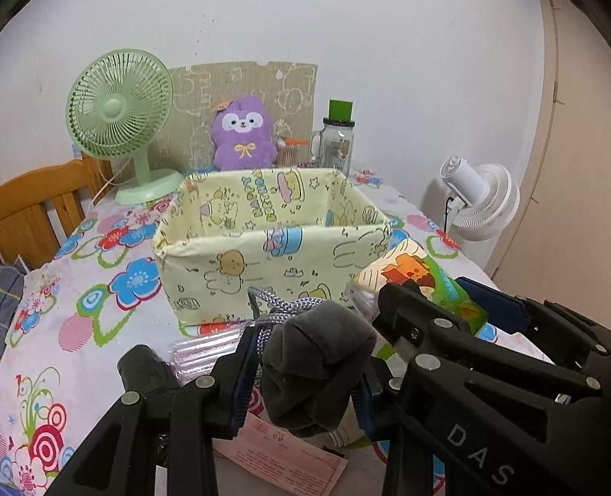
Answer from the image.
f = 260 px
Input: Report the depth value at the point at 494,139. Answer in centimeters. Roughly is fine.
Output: approximately 77 centimeters
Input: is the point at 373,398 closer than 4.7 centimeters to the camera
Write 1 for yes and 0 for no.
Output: 0
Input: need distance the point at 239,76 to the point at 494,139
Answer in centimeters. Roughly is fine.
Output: approximately 97 centimeters
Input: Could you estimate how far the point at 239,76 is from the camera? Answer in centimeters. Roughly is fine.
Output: approximately 51 centimeters
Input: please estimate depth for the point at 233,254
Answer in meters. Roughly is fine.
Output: approximately 0.18 meters
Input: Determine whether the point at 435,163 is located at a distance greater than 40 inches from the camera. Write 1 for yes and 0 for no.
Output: 0
